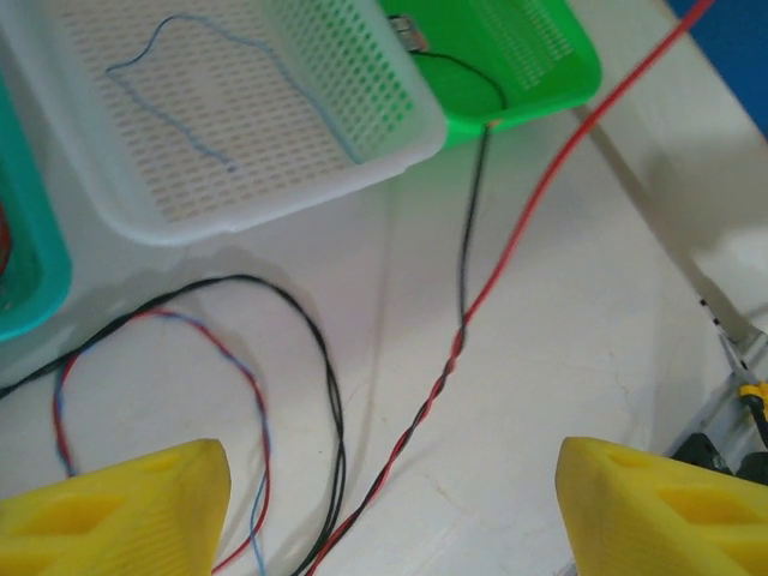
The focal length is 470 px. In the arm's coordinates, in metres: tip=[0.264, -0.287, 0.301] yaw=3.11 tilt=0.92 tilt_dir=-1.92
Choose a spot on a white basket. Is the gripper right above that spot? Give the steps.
White basket: pixel (283, 155)
Spot straight below the gripper: (242, 482)
Gap right in the picture ≈ 0.005 m
Gap up in the picture ≈ 0.278 m
Picture right, in the arm's axes = (cos(yaw), sin(yaw)) = (cos(3.11), sin(3.11)) = (-1.000, 0.032)
Picture up, in the arm's axes = (-sin(yaw), cos(yaw)) = (-0.032, -1.000)
Move = gap right × picture right + gap up × picture up = 0.005 × (-1.000, 0.032) + 0.278 × (-0.032, -1.000) = (-0.014, -0.278) m
Goal = tip + move = (0.264, -0.287) + (-0.014, -0.278) = (0.250, -0.565) m
Distance to move = √((-0.014)² + (-0.278)²) = 0.278 m
Lined up (within 0.02 m)? 0.278 ≥ 0.02, so no
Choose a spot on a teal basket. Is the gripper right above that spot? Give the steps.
Teal basket: pixel (36, 276)
Spot straight below the gripper: (242, 482)
Gap right in the picture ≈ -0.127 m
Gap up in the picture ≈ 0.100 m
Picture right, in the arm's axes = (cos(yaw), sin(yaw)) = (cos(3.11), sin(3.11)) = (-1.000, 0.032)
Picture up, in the arm's axes = (-sin(yaw), cos(yaw)) = (-0.032, -1.000)
Move = gap right × picture right + gap up × picture up = -0.127 × (-1.000, 0.032) + 0.100 × (-0.032, -1.000) = (0.124, -0.104) m
Goal = tip + move = (0.264, -0.287) + (0.124, -0.104) = (0.388, -0.391) m
Distance to move = √(0.124² + (-0.104)²) = 0.162 m
Lined up (within 0.02 m)? 0.162 ≥ 0.02, so no
